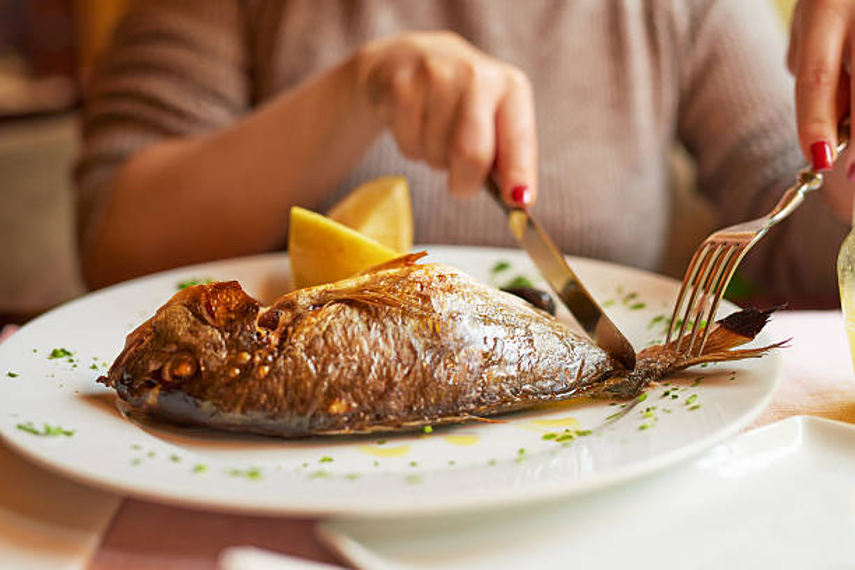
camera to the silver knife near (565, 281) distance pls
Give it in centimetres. 48.7
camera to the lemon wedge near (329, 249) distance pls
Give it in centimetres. 49.3
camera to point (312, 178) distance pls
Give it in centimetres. 64.9
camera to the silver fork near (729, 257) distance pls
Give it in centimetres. 43.6
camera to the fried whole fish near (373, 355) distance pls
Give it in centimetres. 40.4
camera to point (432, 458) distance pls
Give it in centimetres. 37.9
